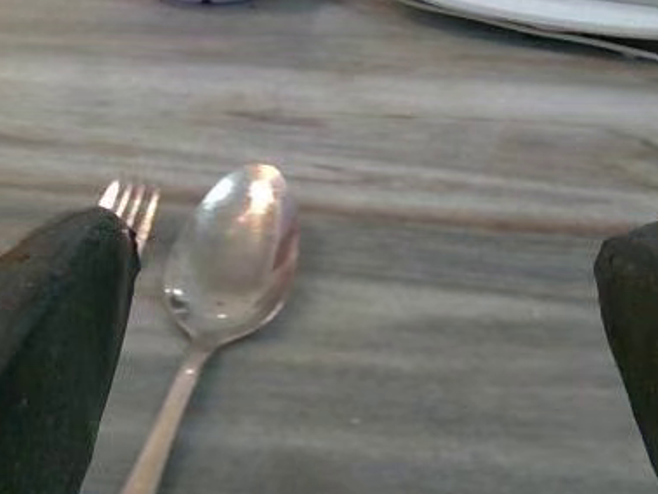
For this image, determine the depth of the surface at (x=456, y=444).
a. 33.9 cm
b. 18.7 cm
b
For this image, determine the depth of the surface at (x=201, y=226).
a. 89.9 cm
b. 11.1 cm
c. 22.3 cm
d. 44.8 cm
c
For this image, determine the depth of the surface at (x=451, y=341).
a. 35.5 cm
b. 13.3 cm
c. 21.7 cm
c
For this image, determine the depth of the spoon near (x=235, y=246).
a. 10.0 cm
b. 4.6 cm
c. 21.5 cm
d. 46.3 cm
c
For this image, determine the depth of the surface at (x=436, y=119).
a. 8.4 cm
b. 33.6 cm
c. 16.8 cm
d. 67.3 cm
b
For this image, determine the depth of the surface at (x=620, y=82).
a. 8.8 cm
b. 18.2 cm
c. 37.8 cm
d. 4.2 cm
c
